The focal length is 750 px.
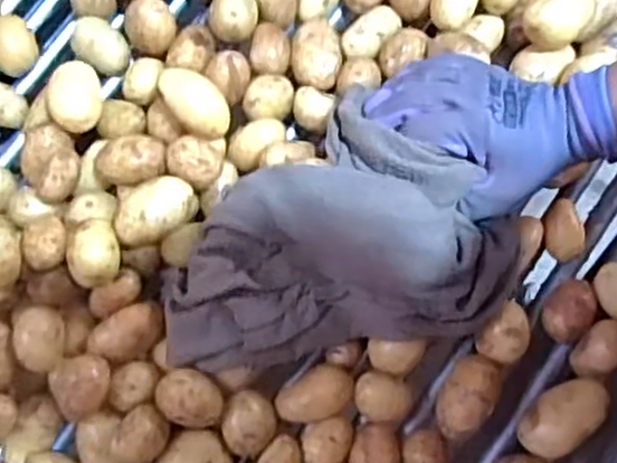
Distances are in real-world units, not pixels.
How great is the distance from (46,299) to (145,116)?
0.490 ft

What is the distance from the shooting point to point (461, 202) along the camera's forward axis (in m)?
0.489

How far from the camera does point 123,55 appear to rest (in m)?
0.560

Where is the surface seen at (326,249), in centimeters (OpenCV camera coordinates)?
(1.2, 1.2, 47.9)

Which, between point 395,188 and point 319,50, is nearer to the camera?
point 395,188

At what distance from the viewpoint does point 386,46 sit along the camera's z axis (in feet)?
1.790

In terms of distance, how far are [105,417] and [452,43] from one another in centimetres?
35.3

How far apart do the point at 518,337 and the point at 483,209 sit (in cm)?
8.9

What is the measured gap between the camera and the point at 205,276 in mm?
484

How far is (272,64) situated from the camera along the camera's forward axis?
54.7 centimetres

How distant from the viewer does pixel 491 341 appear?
509 millimetres

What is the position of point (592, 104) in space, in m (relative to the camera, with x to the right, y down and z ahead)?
(0.178, -0.079, 0.473)

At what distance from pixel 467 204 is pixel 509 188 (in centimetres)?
2.8

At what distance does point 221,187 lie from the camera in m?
0.528

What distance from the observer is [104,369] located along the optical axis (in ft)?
1.600

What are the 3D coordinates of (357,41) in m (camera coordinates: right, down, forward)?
(0.036, -0.140, 0.551)

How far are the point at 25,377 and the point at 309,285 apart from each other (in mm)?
205

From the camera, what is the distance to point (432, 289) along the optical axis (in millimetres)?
468

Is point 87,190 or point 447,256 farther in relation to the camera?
point 87,190

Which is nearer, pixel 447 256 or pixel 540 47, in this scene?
pixel 447 256

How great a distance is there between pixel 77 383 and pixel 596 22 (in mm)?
441
